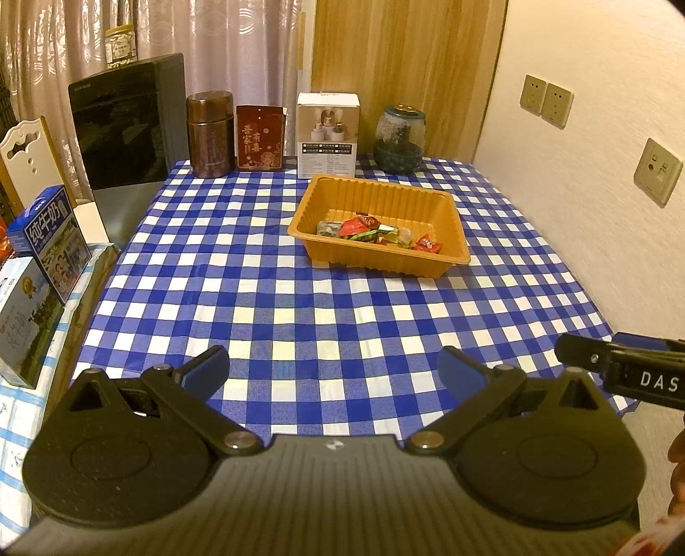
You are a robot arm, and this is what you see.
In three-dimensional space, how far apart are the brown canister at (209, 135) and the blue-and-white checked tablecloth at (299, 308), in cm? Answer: 47.0
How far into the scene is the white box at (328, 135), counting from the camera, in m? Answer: 0.660
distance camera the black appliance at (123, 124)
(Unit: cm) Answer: 72.6
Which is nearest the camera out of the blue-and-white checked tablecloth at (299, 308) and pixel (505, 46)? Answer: blue-and-white checked tablecloth at (299, 308)
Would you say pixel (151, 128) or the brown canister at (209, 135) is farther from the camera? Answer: pixel (151, 128)
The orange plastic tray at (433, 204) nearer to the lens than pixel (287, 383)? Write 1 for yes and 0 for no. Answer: 0
